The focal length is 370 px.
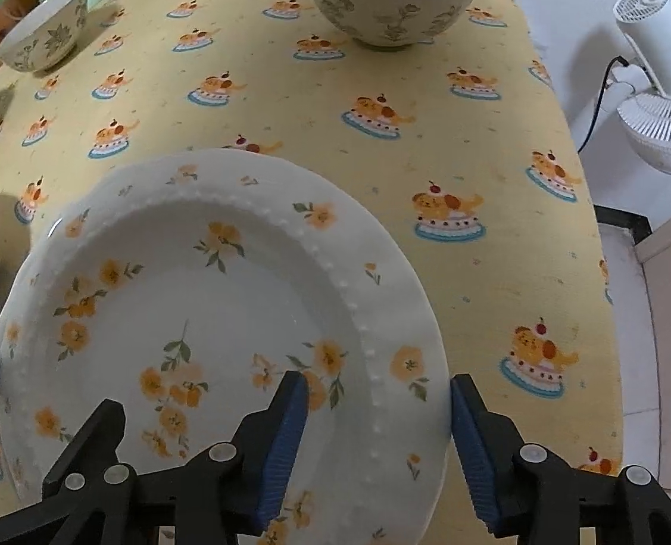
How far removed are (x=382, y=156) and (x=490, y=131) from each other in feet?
0.244

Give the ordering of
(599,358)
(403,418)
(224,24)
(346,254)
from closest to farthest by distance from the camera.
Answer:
(403,418)
(346,254)
(599,358)
(224,24)

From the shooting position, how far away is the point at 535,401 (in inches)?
5.72

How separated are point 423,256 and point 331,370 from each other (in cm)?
7.3

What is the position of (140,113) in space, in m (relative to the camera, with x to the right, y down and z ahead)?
(-0.142, -0.114, 0.220)

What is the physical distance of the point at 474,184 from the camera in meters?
0.188

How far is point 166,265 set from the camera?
0.151 m

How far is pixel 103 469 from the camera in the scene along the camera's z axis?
0.297ft

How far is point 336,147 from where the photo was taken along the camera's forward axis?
19.8cm

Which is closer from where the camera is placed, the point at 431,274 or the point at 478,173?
the point at 431,274

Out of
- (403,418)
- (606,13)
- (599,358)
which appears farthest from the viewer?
(606,13)

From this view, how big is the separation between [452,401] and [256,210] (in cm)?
9.7

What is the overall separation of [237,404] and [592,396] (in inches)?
6.67

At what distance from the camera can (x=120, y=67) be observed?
0.247 metres

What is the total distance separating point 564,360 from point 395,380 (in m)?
0.101

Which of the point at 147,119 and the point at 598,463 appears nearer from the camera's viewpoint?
the point at 598,463

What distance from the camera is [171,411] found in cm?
13.9

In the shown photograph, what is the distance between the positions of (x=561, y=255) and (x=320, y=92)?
0.176 metres

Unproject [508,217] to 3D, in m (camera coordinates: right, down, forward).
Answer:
(0.092, -0.031, 0.181)

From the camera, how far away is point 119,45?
0.264 metres

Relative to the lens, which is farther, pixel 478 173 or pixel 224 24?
pixel 224 24

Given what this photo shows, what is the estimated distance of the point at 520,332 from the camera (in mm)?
158

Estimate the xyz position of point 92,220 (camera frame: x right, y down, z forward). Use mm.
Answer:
(-113, -25, 141)
